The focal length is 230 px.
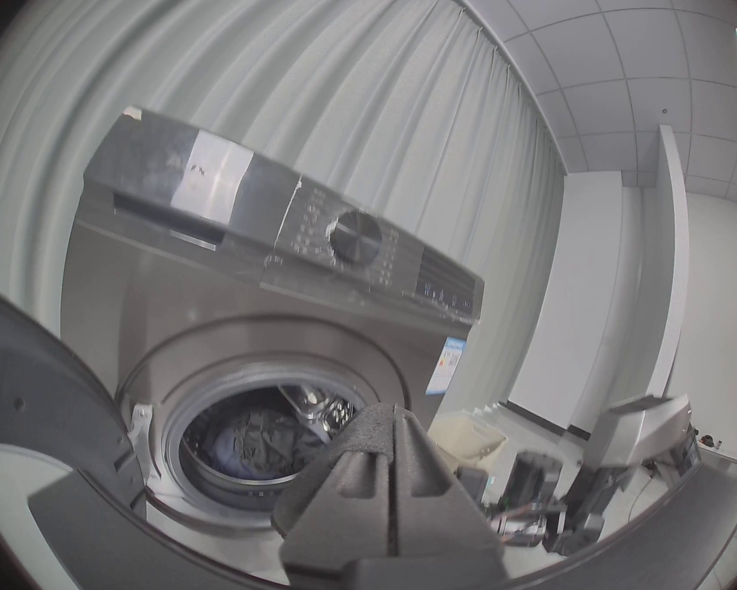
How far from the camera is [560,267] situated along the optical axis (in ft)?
6.333

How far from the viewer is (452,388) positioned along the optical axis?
1.411 meters

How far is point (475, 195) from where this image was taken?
112.7 cm

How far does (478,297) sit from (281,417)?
0.505 meters

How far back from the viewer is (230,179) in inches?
7.06

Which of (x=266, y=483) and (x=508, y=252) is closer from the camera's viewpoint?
(x=266, y=483)

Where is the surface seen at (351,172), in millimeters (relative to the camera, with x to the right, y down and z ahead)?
(-68, -446, 764)

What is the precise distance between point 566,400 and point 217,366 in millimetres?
2696

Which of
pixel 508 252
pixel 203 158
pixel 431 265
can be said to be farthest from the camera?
pixel 508 252

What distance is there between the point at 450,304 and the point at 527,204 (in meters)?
1.800

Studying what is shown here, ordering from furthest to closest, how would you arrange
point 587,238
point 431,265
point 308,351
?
point 587,238 > point 431,265 > point 308,351

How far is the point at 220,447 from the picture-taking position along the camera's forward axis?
402 millimetres

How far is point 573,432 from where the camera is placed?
153.2 centimetres

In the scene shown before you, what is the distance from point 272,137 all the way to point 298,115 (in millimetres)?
125

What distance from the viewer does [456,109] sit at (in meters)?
0.964

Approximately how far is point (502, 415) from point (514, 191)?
79.83 inches

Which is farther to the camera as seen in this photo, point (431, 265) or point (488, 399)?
point (488, 399)

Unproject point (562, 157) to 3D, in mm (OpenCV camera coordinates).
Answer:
(2229, -1608, 1798)

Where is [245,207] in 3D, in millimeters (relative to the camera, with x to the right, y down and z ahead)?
(-115, -81, 190)

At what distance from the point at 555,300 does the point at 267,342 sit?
2664 millimetres

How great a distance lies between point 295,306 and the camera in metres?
0.239

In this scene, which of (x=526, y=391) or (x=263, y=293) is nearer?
(x=263, y=293)

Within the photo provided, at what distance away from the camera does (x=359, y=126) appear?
73.0 centimetres
